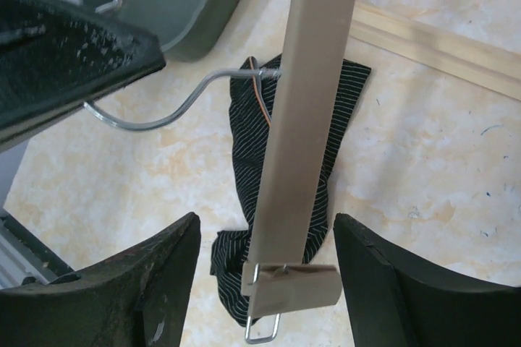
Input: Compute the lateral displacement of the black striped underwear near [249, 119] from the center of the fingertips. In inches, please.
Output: left: 1.1in
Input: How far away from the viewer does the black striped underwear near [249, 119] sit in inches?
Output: 13.6in
